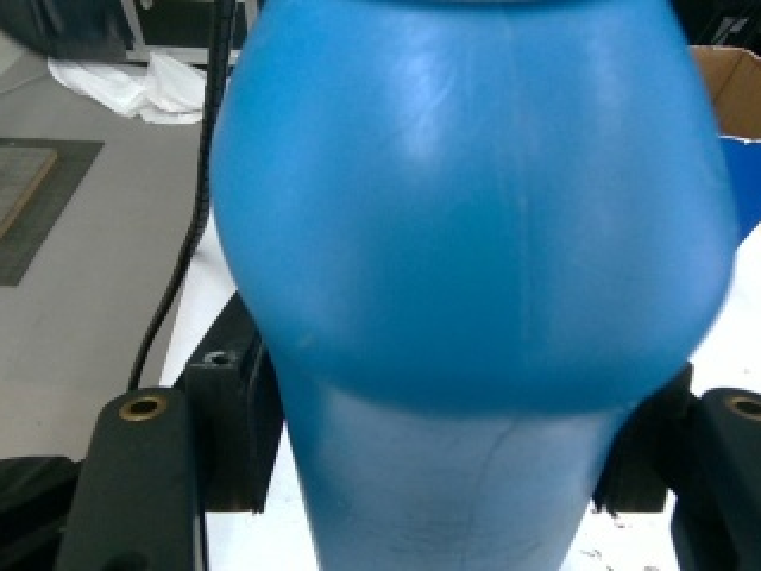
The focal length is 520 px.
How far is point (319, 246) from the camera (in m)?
0.050
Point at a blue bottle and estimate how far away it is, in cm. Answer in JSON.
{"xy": [472, 201], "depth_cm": 4.7}
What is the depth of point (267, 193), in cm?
5.2
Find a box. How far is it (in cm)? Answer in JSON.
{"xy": [759, 105], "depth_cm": 33.1}
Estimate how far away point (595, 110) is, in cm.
4.7
